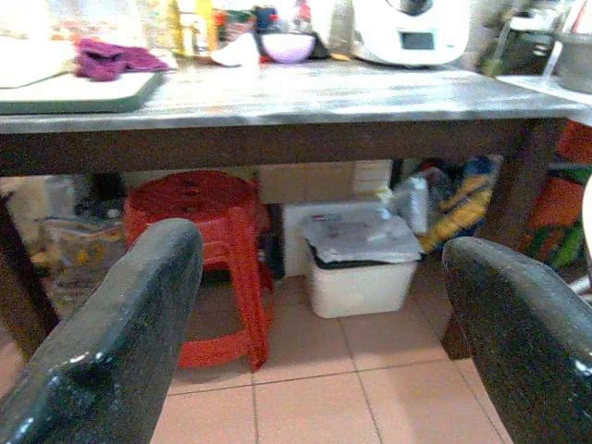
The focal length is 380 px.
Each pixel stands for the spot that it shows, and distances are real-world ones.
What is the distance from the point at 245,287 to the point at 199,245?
30.79 inches

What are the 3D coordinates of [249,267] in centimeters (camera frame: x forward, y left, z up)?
(85.2, 11.2, -10.6)

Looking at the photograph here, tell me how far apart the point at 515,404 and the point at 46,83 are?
0.744 meters

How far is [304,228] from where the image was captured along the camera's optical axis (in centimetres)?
110.4

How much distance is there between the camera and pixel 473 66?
1.235m

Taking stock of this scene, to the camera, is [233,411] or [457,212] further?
[457,212]

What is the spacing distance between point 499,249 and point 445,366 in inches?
42.08

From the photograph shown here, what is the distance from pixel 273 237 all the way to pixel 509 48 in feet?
2.968

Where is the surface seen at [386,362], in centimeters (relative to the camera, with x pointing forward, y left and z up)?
(102.6, -24.0, -38.7)

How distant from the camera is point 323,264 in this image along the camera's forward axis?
1.008 m

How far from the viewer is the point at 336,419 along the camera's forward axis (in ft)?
2.945

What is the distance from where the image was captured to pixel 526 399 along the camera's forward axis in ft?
0.223

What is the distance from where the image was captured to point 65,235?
0.961 m

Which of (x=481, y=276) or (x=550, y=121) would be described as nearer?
(x=481, y=276)

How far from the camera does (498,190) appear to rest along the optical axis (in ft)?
2.598

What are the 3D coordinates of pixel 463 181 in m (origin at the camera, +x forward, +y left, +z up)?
(1.072, -0.474, 0.113)

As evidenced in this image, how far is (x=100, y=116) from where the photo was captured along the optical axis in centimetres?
53.0

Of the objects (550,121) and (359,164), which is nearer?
(550,121)

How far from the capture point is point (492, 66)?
1.138 metres

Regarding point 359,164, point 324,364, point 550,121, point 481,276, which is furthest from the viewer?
point 359,164

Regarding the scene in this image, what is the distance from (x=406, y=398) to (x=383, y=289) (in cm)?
29.4

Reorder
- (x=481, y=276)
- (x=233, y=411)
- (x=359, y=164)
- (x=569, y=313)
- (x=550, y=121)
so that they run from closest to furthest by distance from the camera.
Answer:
(x=569, y=313) → (x=481, y=276) → (x=550, y=121) → (x=233, y=411) → (x=359, y=164)

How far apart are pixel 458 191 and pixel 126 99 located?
0.898m
